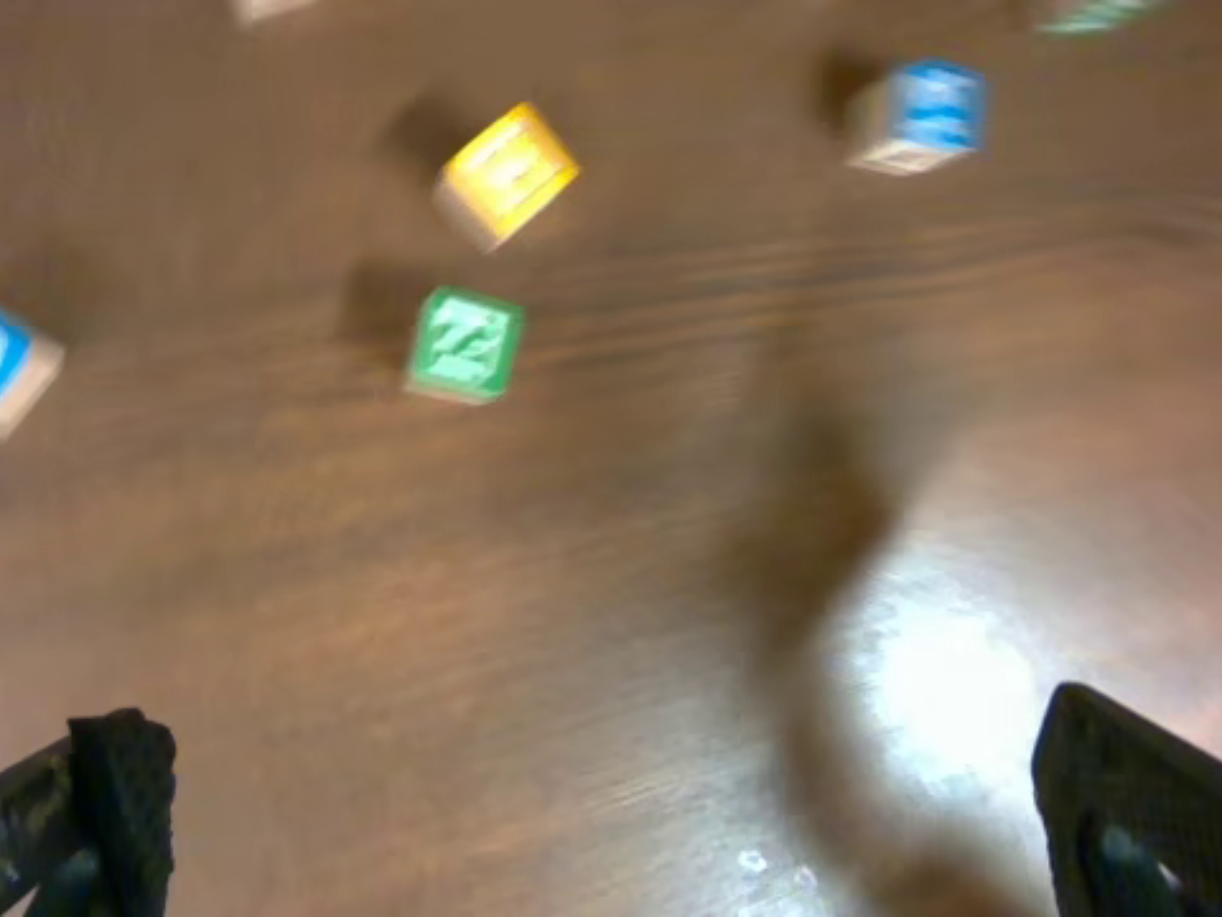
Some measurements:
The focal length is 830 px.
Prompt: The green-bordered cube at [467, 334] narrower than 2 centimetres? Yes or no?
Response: No.

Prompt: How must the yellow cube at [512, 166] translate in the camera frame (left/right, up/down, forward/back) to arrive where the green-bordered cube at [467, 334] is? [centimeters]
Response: 1.6 centimetres left, 6.0 centimetres down and 0.1 centimetres back.

